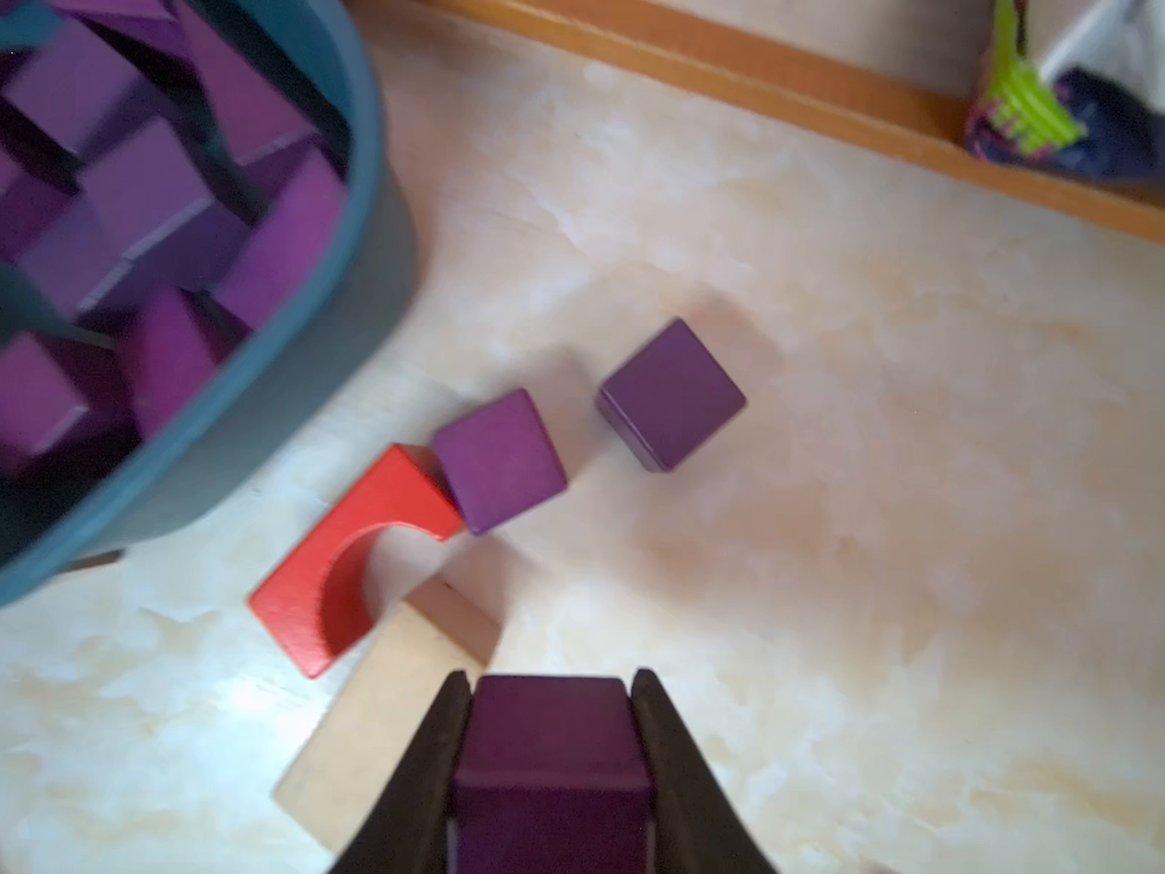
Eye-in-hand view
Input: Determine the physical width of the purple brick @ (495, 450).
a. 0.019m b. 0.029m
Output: b. 0.029m
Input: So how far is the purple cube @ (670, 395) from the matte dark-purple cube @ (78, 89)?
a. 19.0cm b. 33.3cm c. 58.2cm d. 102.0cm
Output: a. 19.0cm
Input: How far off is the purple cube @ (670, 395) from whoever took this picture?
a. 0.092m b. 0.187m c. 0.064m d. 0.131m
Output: d. 0.131m
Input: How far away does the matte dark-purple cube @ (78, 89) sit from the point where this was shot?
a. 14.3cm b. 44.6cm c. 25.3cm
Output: a. 14.3cm
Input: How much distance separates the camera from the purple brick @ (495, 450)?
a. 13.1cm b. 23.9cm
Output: a. 13.1cm
